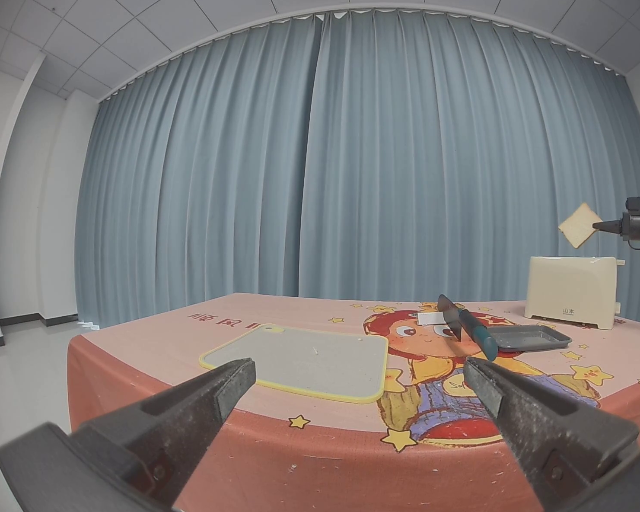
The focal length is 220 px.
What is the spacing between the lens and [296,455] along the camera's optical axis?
0.14m

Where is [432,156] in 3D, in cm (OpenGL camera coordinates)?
(55.6, 50.9, -98.6)

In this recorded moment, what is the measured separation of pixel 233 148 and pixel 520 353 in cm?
142.9

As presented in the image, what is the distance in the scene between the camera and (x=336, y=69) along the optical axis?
1077 millimetres

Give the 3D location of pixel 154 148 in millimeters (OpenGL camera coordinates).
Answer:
(-1109, 688, -1226)

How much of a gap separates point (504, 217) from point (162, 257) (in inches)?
73.10

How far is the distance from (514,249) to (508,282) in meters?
0.17

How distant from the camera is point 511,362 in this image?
0.757 ft

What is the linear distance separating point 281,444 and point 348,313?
432 millimetres

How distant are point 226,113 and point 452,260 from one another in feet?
4.92

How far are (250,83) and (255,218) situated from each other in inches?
34.88

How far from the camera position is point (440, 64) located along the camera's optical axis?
36.79 inches

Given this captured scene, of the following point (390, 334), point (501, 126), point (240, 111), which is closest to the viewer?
point (390, 334)

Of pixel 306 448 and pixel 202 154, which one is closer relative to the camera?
pixel 306 448

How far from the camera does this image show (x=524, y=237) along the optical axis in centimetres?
85.1

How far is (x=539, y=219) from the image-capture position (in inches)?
32.61

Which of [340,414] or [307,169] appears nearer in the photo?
[340,414]

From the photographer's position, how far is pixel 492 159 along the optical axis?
0.90 meters

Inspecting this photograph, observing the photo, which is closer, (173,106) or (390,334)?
(390,334)

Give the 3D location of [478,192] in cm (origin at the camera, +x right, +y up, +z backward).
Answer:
(77.1, 31.5, -91.8)

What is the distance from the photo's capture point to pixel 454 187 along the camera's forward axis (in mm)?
955

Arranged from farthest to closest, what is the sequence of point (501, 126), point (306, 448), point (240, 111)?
point (240, 111) > point (501, 126) > point (306, 448)

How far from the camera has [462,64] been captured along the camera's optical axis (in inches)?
35.46
